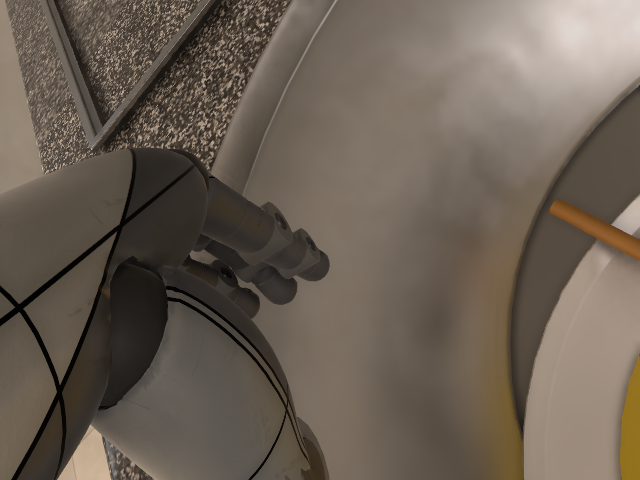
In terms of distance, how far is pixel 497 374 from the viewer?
0.343 metres

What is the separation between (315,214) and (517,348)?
0.543 feet

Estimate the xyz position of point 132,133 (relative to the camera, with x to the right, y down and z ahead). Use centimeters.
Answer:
(-28.2, -16.0, 77.5)

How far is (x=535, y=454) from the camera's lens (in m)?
0.279

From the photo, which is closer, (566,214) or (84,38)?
(566,214)

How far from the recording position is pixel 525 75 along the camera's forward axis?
0.359 meters

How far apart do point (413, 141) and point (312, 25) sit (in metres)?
0.107

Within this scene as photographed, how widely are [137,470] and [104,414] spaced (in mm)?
524

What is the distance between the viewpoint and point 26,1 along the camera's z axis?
4.362 feet

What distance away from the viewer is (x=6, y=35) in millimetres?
2530

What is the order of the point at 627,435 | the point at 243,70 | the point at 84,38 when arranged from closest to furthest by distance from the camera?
the point at 627,435, the point at 243,70, the point at 84,38

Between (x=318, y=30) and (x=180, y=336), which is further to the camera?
(x=318, y=30)

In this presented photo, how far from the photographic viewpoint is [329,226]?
1.144ft

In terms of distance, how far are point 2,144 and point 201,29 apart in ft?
8.674

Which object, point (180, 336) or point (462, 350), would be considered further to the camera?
point (462, 350)

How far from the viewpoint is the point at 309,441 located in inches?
4.46

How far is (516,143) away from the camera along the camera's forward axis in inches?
14.38

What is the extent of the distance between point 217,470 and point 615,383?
0.263 metres

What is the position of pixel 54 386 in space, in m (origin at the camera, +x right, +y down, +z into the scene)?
(-0.033, 0.018, 0.064)

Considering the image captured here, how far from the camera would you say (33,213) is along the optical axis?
78 millimetres

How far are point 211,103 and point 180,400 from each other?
640 mm

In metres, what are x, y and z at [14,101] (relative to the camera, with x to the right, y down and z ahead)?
(-1.626, -0.737, 2.743)

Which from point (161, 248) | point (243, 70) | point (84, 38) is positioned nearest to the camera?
point (161, 248)
